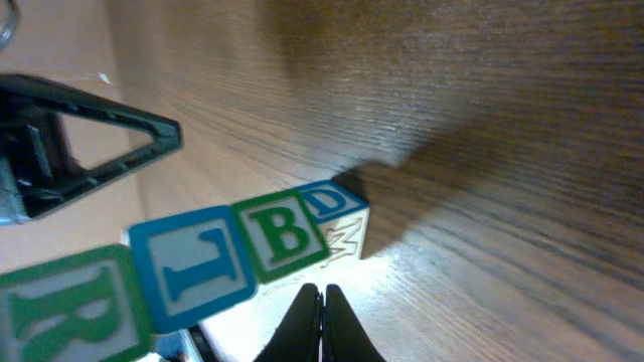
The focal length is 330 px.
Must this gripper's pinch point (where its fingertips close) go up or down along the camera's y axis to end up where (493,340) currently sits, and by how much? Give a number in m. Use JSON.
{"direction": "down", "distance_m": 0.018}

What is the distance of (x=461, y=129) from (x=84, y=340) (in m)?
0.11

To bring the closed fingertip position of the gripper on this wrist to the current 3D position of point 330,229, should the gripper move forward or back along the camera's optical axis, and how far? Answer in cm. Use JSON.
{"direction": "forward", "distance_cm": 3.4}

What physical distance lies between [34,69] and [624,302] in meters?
0.77

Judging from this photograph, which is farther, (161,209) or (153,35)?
(161,209)

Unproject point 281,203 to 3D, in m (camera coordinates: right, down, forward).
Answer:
(-0.014, 0.009, 0.118)

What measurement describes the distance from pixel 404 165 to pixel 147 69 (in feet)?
1.36

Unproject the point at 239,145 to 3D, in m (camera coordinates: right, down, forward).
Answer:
(-0.057, -0.025, 0.234)

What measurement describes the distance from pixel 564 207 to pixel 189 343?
513mm

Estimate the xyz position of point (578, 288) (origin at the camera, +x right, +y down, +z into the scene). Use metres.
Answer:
(0.068, 0.028, 0.084)

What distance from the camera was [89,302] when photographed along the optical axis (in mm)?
76

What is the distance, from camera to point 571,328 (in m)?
0.09

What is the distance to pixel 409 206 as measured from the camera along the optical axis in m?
0.12

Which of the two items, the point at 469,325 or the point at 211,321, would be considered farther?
the point at 211,321

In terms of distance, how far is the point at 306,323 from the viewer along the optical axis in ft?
0.23

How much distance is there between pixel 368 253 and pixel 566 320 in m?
0.07

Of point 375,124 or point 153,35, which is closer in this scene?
point 375,124

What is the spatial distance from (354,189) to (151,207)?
567mm

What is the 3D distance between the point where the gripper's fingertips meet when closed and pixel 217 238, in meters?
0.04

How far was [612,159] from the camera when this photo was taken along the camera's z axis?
0.07 meters

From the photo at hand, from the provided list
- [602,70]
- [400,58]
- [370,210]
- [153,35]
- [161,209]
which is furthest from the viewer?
[161,209]

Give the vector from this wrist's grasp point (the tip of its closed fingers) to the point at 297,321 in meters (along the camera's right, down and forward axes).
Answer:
(-0.004, -0.005, -0.025)

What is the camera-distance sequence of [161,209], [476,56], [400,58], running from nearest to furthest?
[476,56]
[400,58]
[161,209]

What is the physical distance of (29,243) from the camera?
62.9 cm

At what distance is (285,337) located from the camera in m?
0.06

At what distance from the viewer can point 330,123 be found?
0.494 feet

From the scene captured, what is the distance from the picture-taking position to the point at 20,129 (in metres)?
0.14
